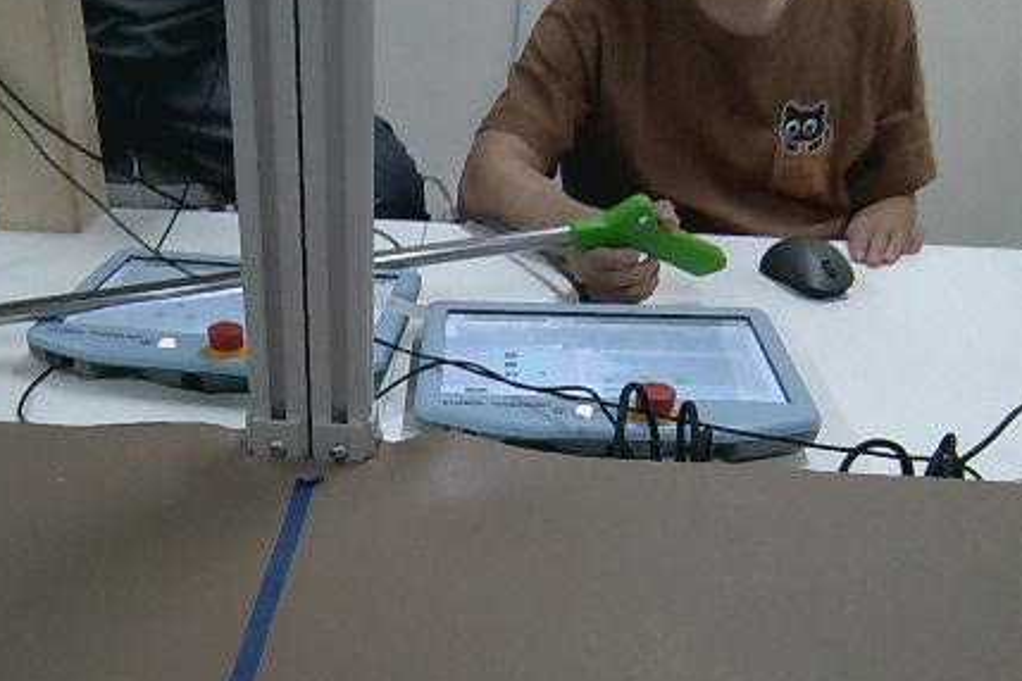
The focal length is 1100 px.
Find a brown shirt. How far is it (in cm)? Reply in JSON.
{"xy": [775, 132], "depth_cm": 133.5}
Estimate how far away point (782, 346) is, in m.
0.900
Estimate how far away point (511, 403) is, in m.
0.806
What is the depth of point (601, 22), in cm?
130.0
